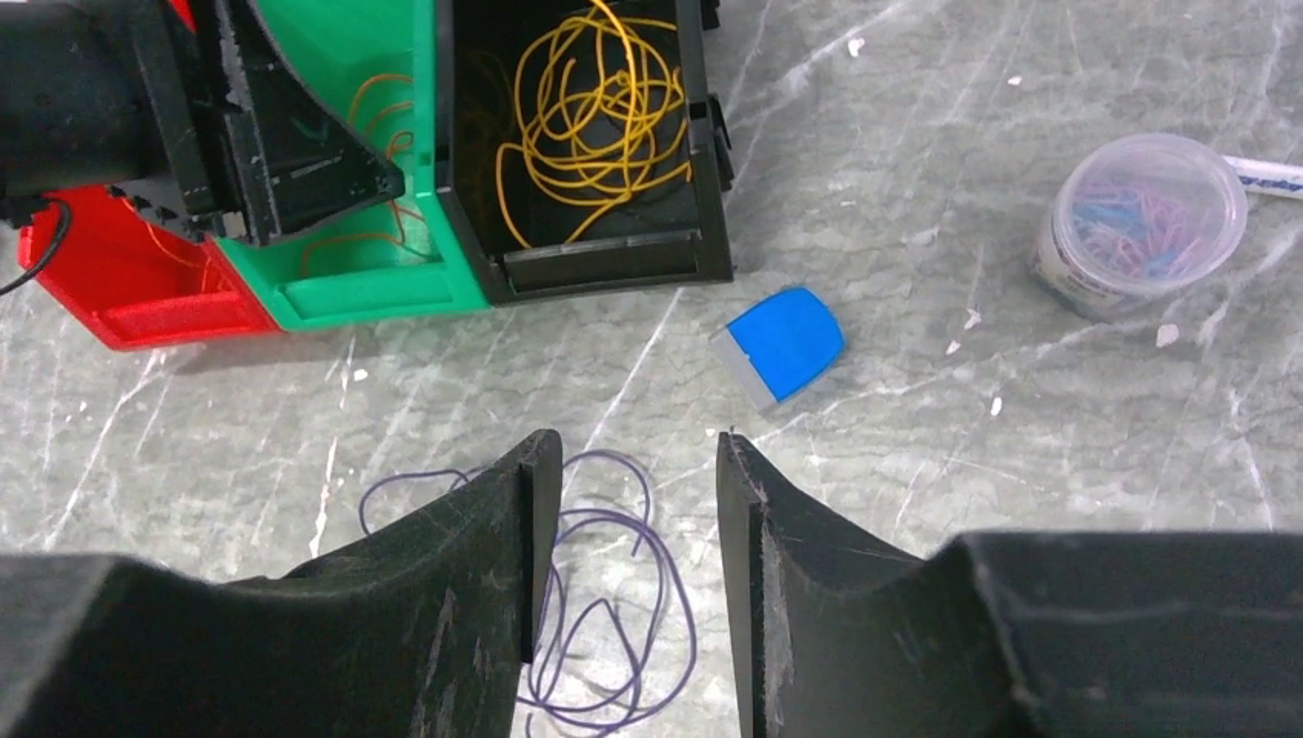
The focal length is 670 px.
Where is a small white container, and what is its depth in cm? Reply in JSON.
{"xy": [1142, 231], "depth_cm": 24.6}
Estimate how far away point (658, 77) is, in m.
0.350
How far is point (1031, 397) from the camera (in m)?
0.293
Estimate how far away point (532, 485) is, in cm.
11.8
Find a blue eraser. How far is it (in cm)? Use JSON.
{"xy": [779, 345], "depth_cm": 30.0}
